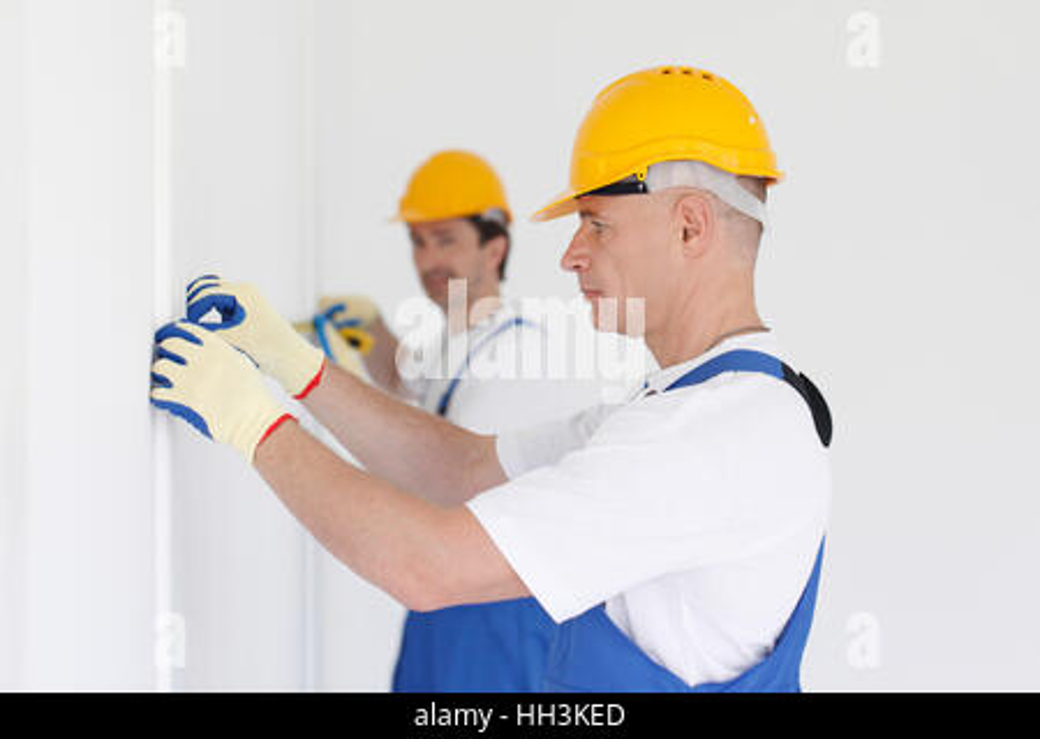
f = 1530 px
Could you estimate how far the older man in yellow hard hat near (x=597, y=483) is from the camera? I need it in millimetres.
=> 1586 millimetres
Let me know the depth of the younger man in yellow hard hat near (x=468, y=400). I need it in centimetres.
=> 266.6 centimetres
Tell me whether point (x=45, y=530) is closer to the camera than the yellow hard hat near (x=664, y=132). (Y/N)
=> Y
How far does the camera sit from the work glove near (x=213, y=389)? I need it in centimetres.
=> 161.5 centimetres
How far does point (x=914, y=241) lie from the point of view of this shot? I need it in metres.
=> 3.276 metres
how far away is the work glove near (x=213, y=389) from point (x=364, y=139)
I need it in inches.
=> 75.8 inches
